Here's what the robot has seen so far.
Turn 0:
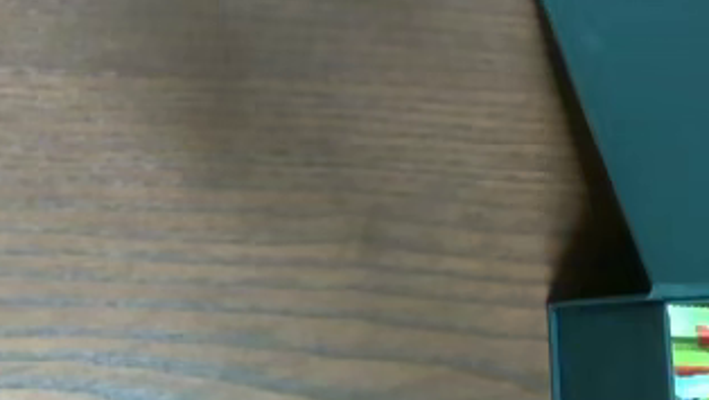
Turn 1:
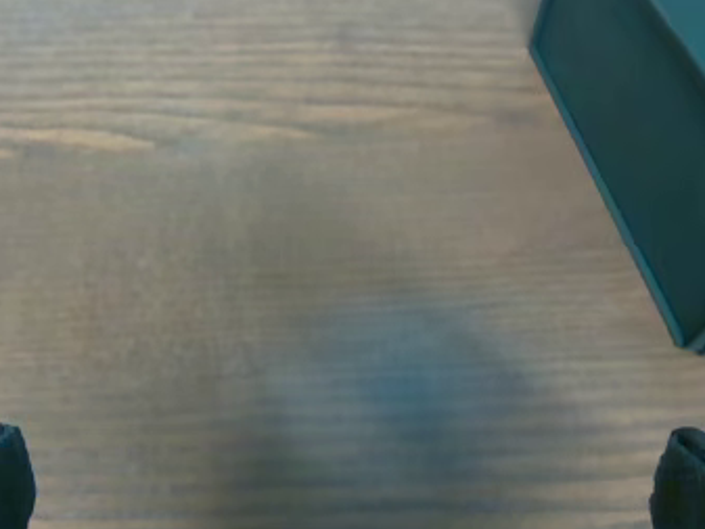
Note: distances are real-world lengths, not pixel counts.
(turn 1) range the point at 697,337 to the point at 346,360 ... 12.8 cm
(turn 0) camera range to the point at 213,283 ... 30.1 cm
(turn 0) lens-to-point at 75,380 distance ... 28.4 cm
